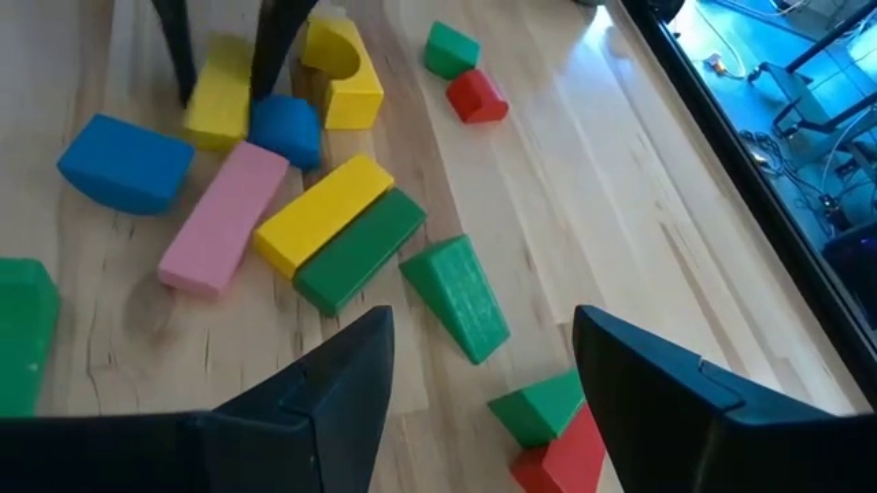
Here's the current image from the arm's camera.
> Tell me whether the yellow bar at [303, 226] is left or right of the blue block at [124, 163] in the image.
right
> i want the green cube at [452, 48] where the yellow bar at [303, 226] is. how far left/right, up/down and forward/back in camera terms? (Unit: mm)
left: 70, down: 129 and back: 106
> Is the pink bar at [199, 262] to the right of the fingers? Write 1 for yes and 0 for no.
0
